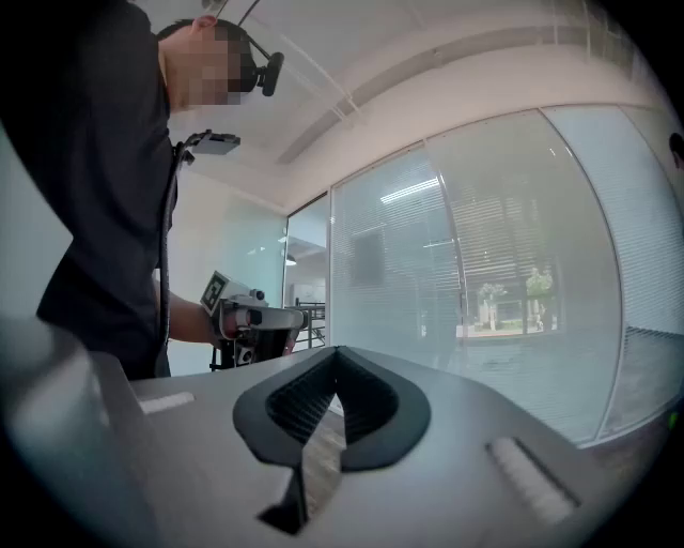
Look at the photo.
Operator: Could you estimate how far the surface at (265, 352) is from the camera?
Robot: The depth is 8.9 inches.
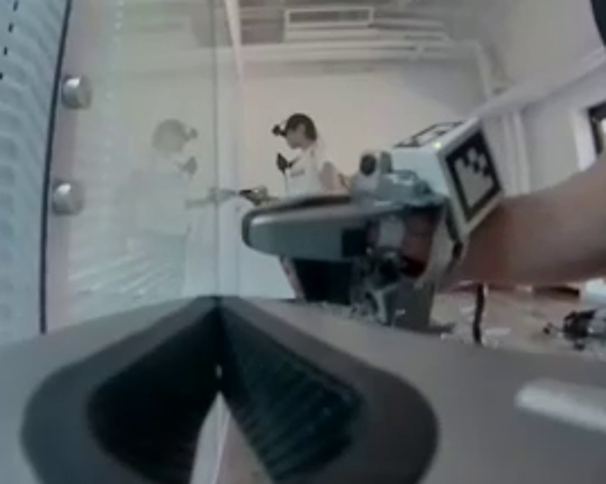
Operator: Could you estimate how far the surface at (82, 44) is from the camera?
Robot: The depth is 11.0 inches.
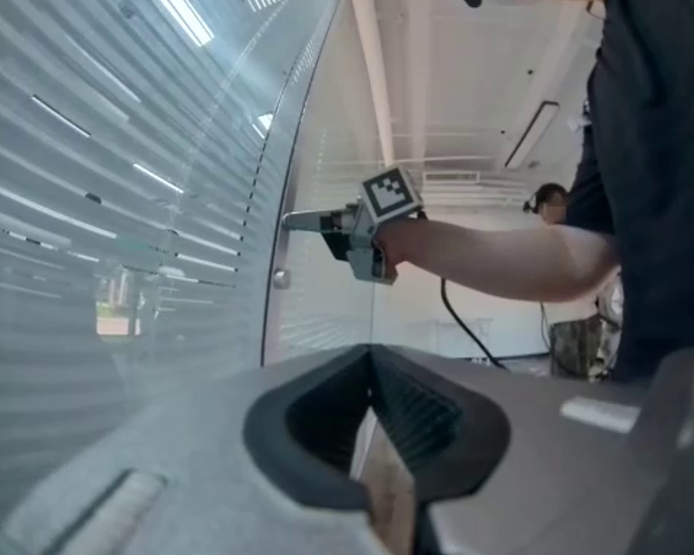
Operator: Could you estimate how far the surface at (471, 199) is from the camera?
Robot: The depth is 122.1 inches.
